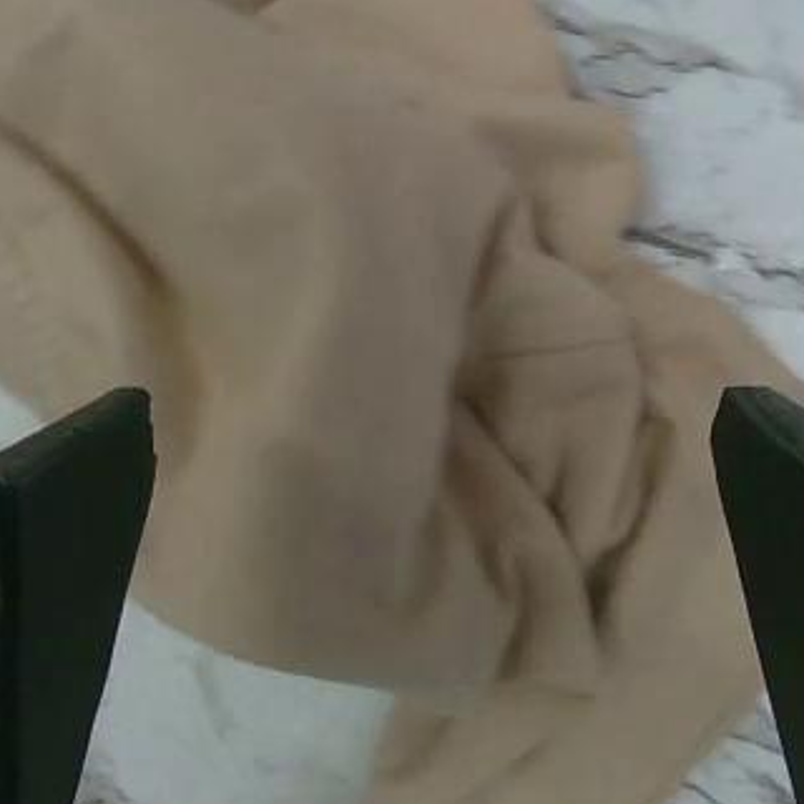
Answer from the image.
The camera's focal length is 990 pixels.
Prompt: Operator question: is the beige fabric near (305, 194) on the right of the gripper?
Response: No.

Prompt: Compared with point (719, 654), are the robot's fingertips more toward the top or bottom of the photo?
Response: Top.

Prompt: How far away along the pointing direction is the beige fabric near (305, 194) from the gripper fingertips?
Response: Approx. 0.055 m.

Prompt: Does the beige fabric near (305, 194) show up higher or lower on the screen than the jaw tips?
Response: Higher.

